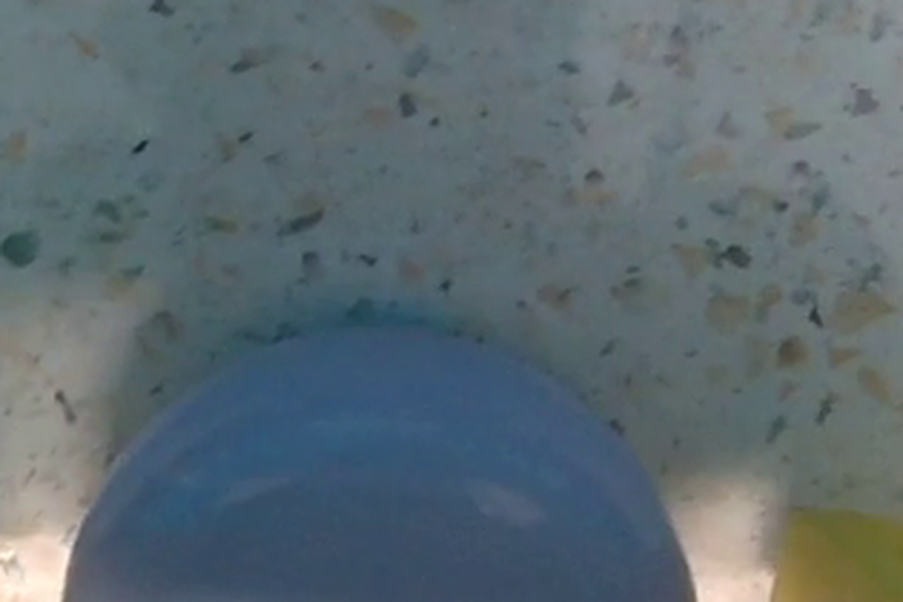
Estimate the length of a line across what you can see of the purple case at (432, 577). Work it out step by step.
Real size: about 4.6 cm
Edges: (67, 577), (689, 577)
Size in pixels = 689 - 67 = 622 px
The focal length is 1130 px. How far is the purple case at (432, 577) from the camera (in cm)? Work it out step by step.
Depth = focal length * real size / size in pixels = 1130 * 4.6 / 622 = 8.4 cm
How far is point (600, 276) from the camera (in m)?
0.093
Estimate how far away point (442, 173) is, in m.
0.092
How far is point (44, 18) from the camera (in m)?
0.091
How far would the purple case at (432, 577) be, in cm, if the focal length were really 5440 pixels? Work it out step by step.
Depth = focal length * real size / size in pixels = 5440 * 4.6 / 622 = 40.2 cm
